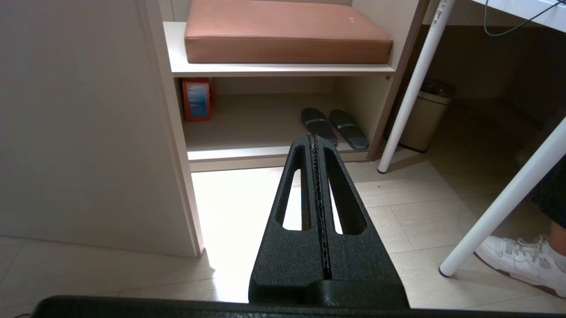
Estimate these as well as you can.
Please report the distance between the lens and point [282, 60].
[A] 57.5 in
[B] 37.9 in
[B] 37.9 in
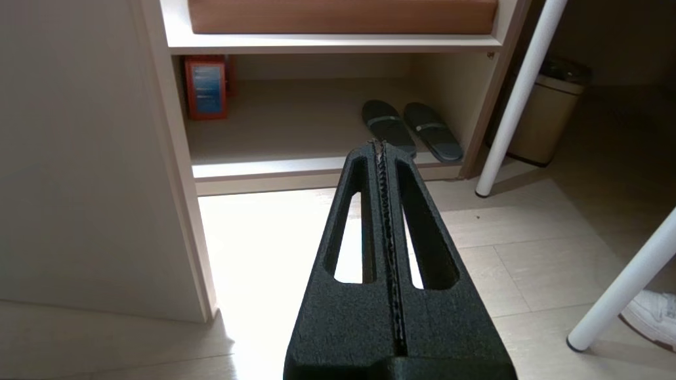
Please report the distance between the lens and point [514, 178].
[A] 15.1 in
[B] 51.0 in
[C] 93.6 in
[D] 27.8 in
[B] 51.0 in
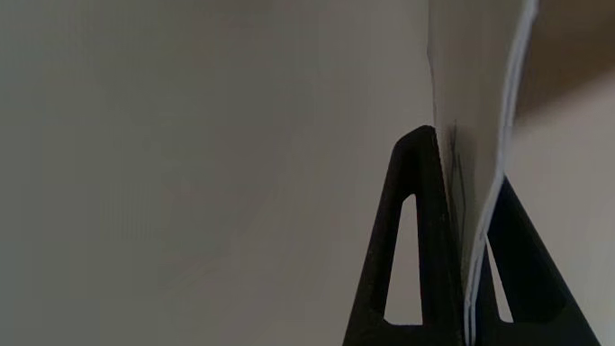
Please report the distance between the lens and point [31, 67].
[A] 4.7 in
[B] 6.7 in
[B] 6.7 in
